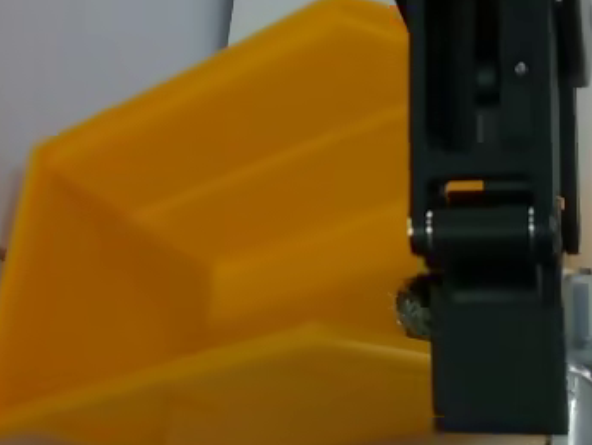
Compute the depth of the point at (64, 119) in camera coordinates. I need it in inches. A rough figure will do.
approximately 21 inches
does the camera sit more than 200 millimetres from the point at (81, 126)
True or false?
true
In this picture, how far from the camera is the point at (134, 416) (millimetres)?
approximately 397 millimetres
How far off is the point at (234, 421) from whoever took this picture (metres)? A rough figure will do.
approximately 0.40 metres
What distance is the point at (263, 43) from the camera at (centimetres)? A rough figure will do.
approximately 40 centimetres
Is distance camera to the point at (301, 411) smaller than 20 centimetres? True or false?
false
